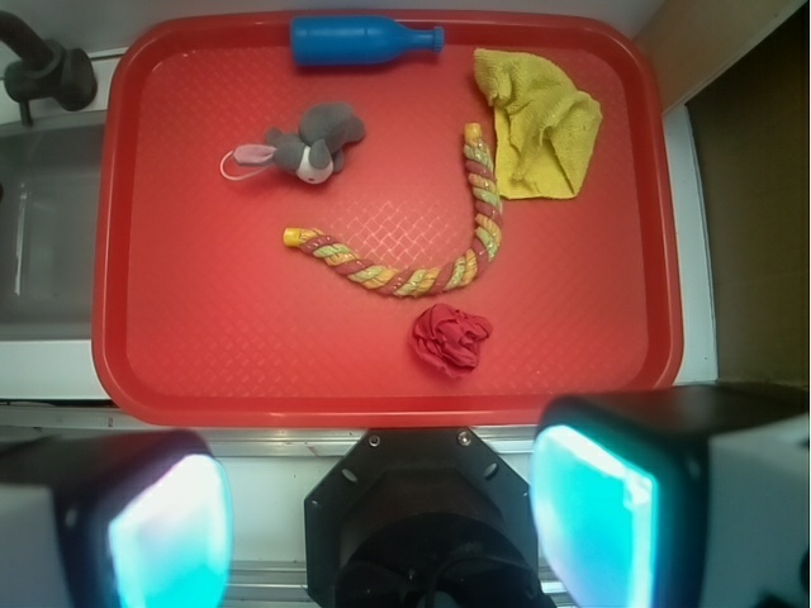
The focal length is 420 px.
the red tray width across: 257 mm
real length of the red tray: 410 mm
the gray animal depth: 275 mm
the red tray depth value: 287 mm
